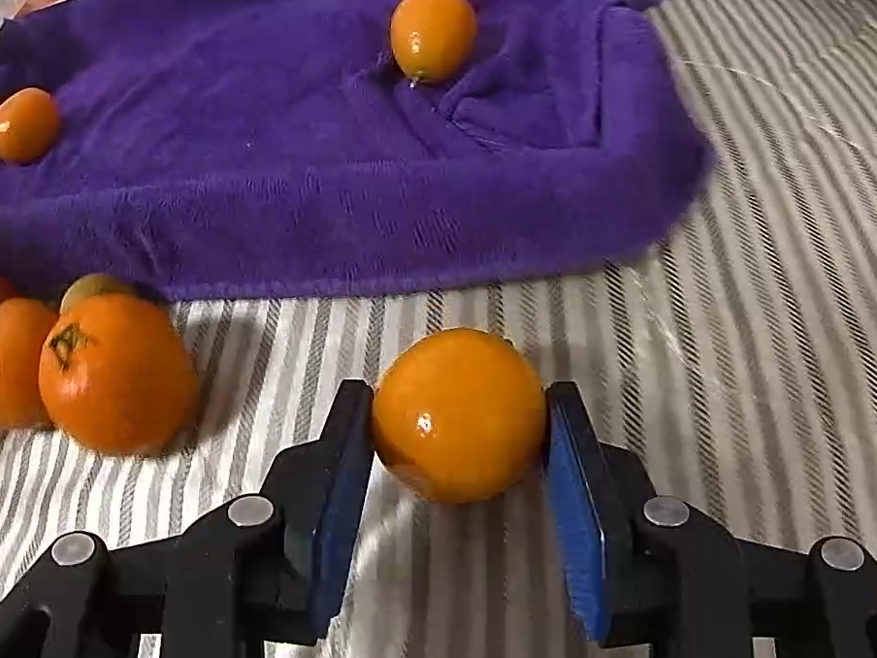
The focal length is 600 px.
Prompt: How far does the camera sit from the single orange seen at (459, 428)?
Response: 9.9 centimetres

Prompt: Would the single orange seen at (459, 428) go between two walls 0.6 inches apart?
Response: no

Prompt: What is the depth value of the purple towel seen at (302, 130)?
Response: 21.2 centimetres

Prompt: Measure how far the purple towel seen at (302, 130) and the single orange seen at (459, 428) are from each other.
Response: 14.6 centimetres

